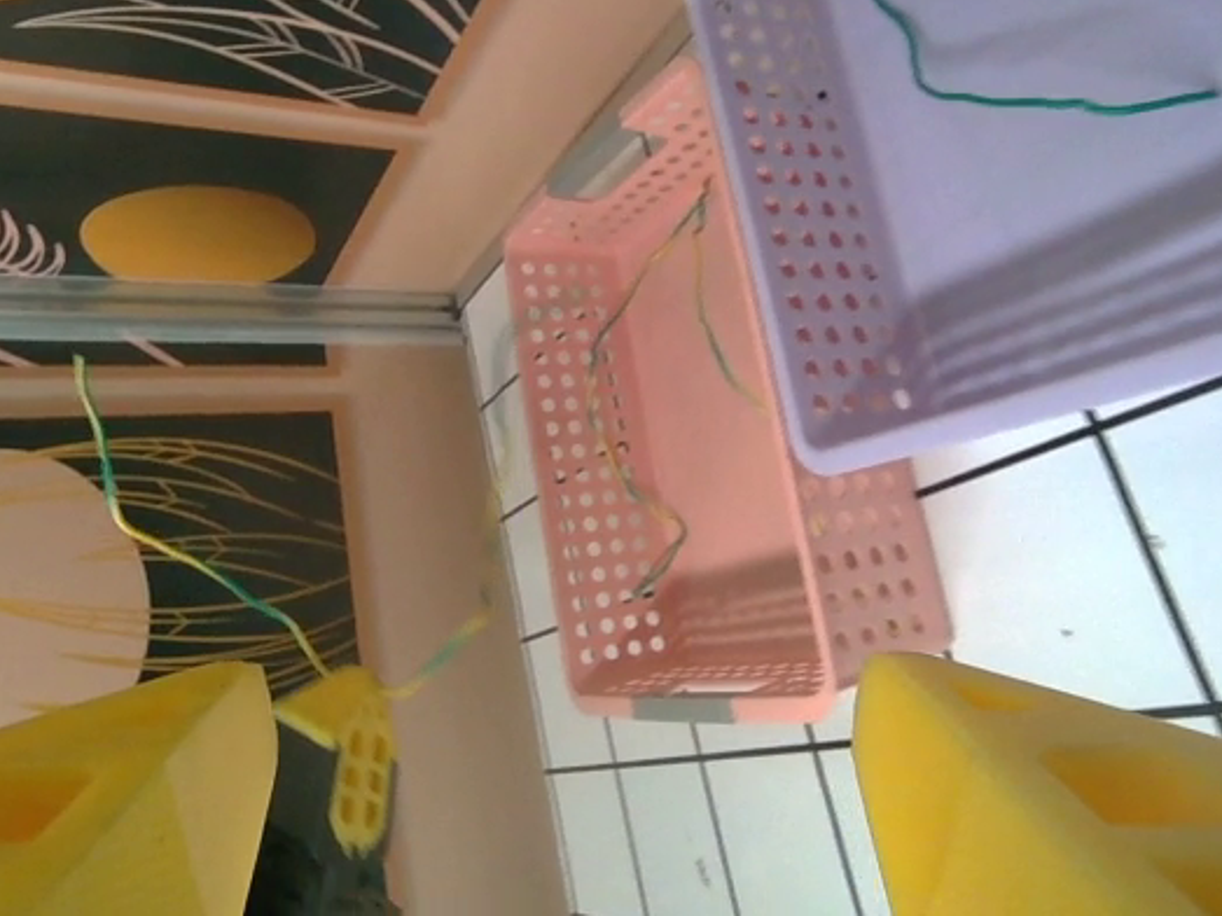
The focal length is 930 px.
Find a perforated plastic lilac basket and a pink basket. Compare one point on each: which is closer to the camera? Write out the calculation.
Perforated plastic lilac basket: pixel (945, 297), depth ≈ 39.5 cm
Pink basket: pixel (762, 641), depth ≈ 49.5 cm
Compare the depths: 39.5 < 49.5
Closer: perforated plastic lilac basket
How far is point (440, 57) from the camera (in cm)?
59.1
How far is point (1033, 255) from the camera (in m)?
0.361
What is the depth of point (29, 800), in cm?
7.1
